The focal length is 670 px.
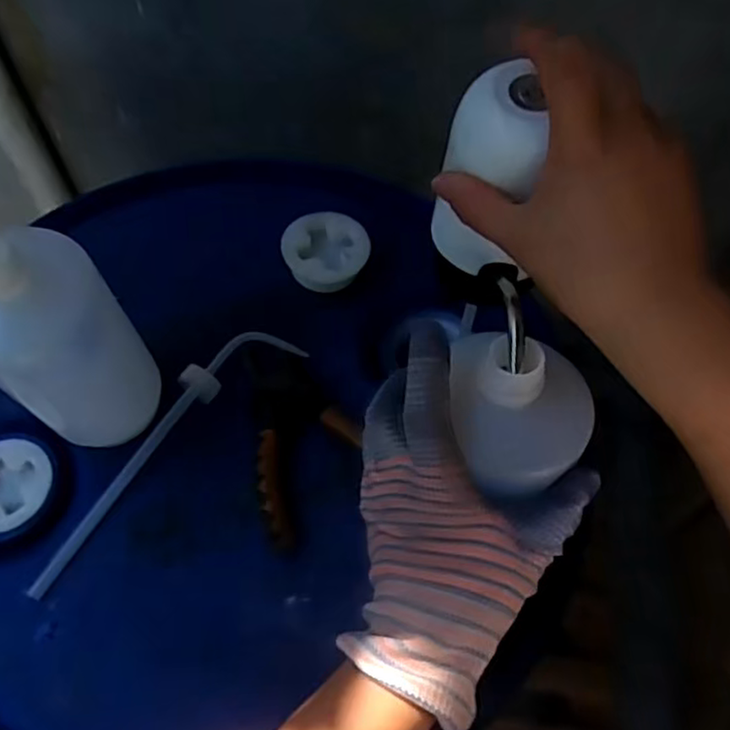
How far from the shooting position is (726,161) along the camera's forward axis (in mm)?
1141

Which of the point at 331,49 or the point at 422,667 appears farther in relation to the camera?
the point at 331,49

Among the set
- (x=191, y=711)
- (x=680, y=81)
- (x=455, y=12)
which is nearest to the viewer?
(x=191, y=711)

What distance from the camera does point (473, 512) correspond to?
0.307 m

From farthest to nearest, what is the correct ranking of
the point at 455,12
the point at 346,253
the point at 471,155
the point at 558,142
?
the point at 455,12, the point at 346,253, the point at 471,155, the point at 558,142

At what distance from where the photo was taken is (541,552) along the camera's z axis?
0.310 metres

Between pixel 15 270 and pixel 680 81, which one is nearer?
pixel 15 270

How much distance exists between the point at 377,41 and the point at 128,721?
3.142 feet

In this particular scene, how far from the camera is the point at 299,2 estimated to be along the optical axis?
39.88 inches

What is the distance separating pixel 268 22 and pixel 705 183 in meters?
0.788

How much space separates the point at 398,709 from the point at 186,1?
41.48 inches

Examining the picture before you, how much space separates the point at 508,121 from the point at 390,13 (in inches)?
31.46

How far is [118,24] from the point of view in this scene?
1.048 m

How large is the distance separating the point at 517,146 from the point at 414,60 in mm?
806

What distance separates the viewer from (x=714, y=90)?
1.104 meters

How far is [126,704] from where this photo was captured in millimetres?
446

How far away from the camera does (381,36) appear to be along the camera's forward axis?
3.369ft

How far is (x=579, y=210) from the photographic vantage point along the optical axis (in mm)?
290

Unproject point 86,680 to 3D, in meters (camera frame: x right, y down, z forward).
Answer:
(-0.190, 0.215, 0.451)

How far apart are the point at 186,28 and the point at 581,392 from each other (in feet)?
3.175

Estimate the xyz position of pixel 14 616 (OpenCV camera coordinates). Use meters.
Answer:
(-0.246, 0.177, 0.464)

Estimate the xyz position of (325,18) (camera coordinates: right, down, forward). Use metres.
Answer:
(-0.060, -0.527, 1.025)

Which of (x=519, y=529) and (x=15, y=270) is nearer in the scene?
(x=519, y=529)
